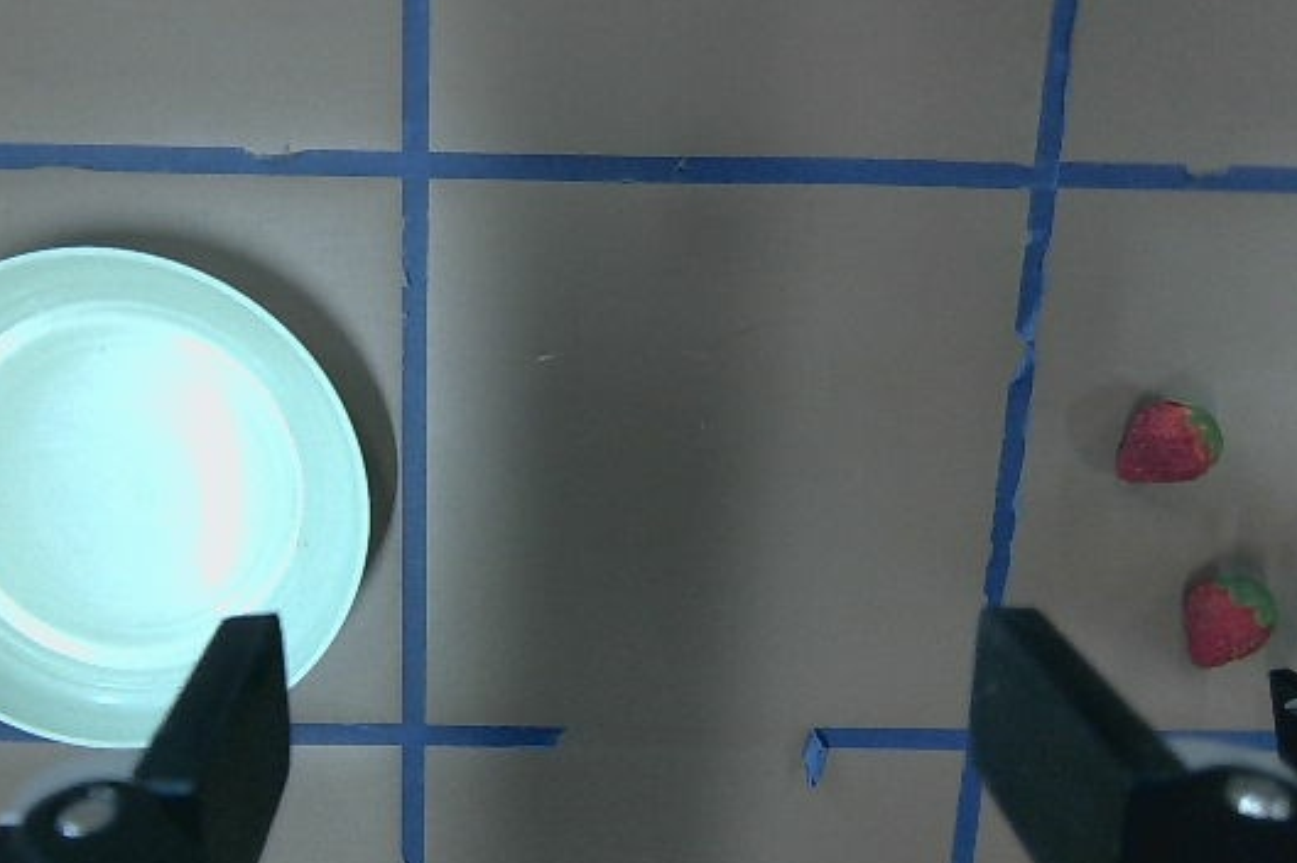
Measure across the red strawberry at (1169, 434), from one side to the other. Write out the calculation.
True size ≈ 3.1 cm
Edges: (1169, 400), (1169, 481)
Size in the image = 481 - 400 = 81 px
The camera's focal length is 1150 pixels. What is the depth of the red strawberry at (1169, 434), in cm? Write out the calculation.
Distance from the camera = focal length × true size / size in the image = 1150 × 3.1 / 81 = 44.0 cm
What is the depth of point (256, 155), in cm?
42.7
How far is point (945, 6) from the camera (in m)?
0.418
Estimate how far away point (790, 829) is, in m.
0.492
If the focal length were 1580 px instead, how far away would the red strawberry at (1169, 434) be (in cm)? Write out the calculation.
Distance from the camera = focal length × true size / size in the image = 1580 × 3.1 / 81 = 60.5 cm
